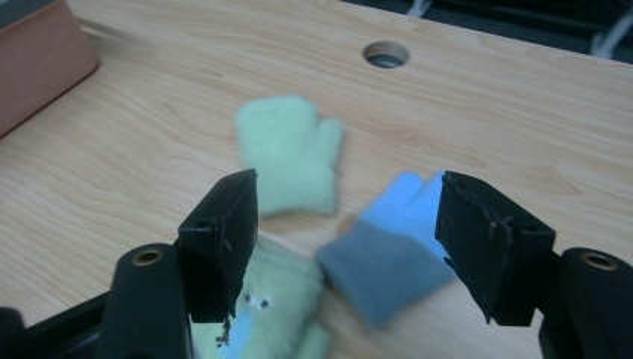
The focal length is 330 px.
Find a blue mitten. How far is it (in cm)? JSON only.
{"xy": [396, 247], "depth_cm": 20.3}
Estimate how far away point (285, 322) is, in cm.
16.8
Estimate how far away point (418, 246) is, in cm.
20.3
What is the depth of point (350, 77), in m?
0.324
